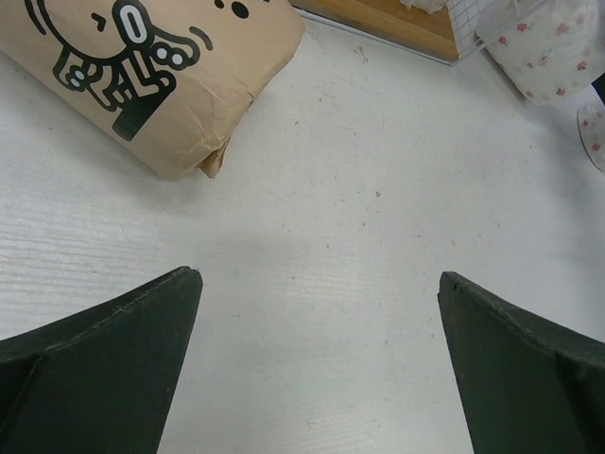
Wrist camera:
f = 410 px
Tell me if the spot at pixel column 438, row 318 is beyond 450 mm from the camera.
No.
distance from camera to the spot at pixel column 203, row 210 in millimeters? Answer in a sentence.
It's about 248 mm away.
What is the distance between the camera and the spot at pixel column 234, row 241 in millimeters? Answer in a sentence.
The camera is 254 mm from the spot at pixel column 234, row 241.
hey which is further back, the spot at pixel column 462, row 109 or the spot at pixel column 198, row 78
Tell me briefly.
The spot at pixel column 462, row 109, I'd say.
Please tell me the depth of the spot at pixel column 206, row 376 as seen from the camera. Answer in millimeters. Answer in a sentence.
I'd say 227 mm.
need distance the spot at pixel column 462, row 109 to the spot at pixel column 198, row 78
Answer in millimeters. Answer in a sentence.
My estimate is 338 mm.
